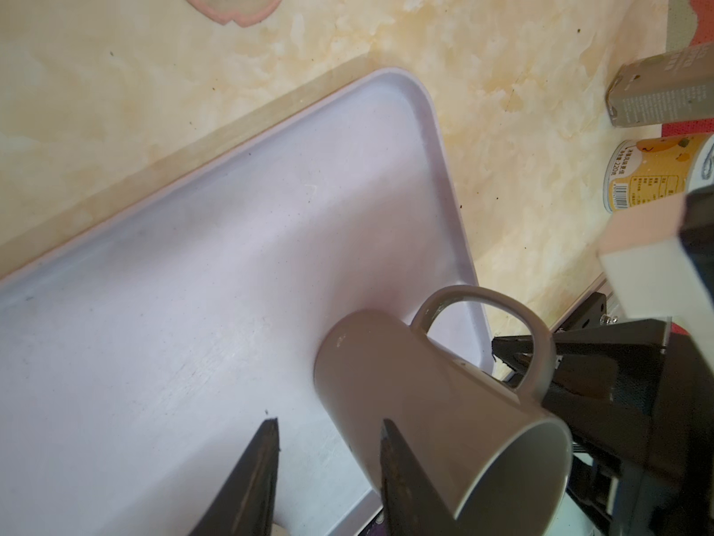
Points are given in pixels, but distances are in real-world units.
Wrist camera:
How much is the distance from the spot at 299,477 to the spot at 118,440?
4.7 in
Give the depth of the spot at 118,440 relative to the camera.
5.7 in
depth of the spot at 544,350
5.9 in
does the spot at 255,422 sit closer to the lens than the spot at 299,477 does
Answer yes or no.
yes
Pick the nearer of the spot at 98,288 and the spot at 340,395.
the spot at 98,288
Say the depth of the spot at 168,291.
5.6 in
